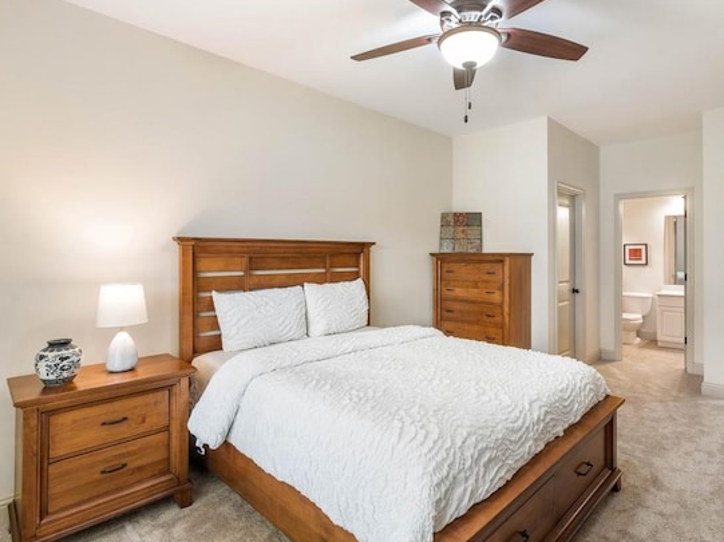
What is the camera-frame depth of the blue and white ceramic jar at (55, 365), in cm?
195.9
